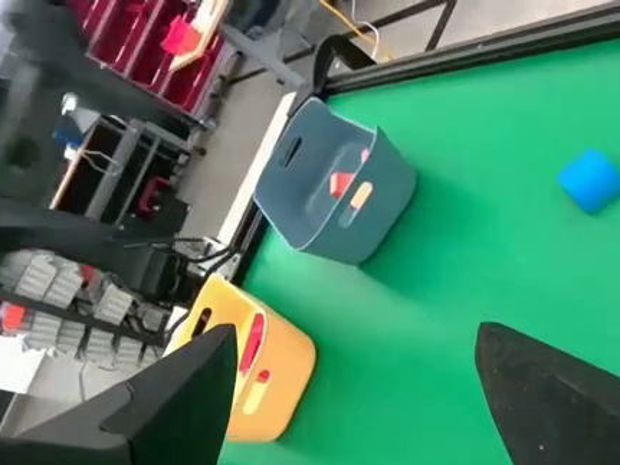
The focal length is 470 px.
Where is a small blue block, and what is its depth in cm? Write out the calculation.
Pixel: (590, 179)
Endpoints: (575, 161), (609, 202)
Apparent size = √((609 - 575)² + (202 - 161)²) = 53 px
Real size ≈ 3.5 cm
Depth = focal length · real size / apparent size = 470 · 3.5 / 53 = 31.0 cm
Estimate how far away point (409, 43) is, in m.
2.18
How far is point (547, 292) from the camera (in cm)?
31.9
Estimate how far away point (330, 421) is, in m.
0.44
